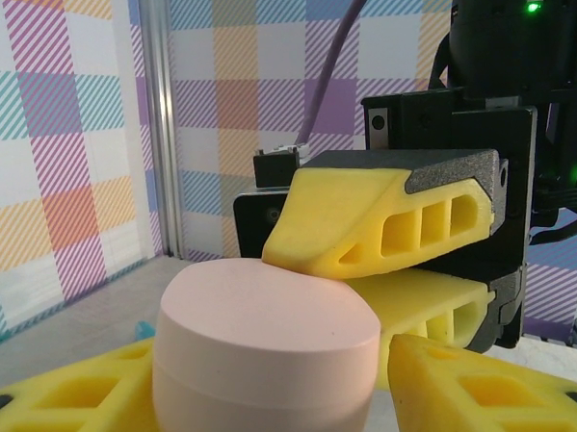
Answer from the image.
Prompt: Point (406, 294) or point (328, 310): which one is nearer the camera?
Response: point (328, 310)

Prompt: How far from the camera would you say point (344, 379) is (cm)? A rough figure will do. Number only.
Response: 6

Prompt: Looking at this photo, is point (482, 118) or point (474, 38) farther from where the picture was taken?
Response: point (474, 38)

Prompt: distance camera point (46, 339)
Measure in cm. A rough figure will do. Number only.
Response: 50

Prompt: Give the depth of point (110, 192) relative to the camera. Measure in cm. A rough figure will do. Number only.
Response: 67

